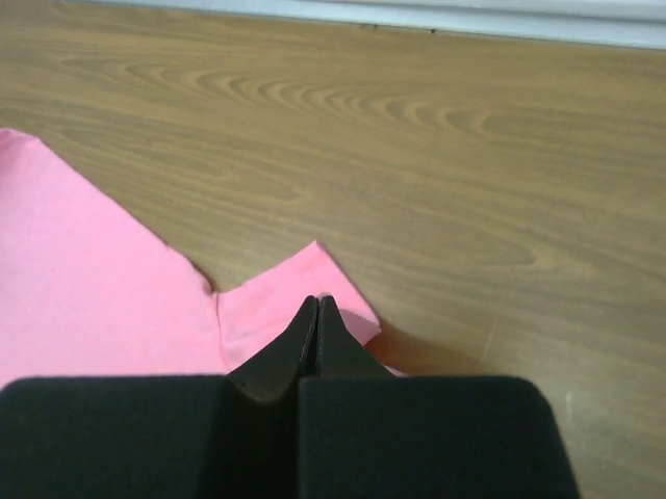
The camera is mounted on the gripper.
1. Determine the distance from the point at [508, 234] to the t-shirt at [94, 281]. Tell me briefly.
Close to 12.1 in.
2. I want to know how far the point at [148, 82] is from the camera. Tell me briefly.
Approximately 14.5 in.
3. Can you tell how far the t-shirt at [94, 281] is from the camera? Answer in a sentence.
I'd estimate 12.8 in.
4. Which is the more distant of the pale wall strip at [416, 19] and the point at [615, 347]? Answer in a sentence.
The pale wall strip at [416, 19] is more distant.
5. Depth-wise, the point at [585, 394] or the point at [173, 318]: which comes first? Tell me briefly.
Going with the point at [585, 394].
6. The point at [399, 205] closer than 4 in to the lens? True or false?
false
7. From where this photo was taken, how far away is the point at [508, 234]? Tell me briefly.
Estimated at 9.1 in.
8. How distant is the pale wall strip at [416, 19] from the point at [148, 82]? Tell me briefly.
~9.5 in
